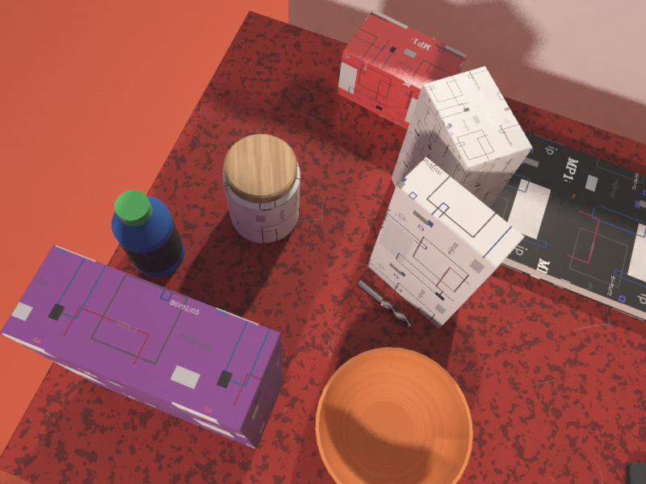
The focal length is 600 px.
The bowl at [393, 421] is at a depth of 58 cm.
When the box at [152, 344] and the bottle at [147, 234] are compared by distance to the camera, the closer is the box.
When the point at [380, 79] and the jar at [262, 187] are compared by camera distance, the farther is the point at [380, 79].
The point at [132, 312] appears at a camera distance of 40 cm.
The point at [283, 146] sits 57 cm from the camera.
Looking through the camera, the point at [438, 409] is about 57 cm away.
The distance from the camera to the point at [163, 331] is 39 cm.
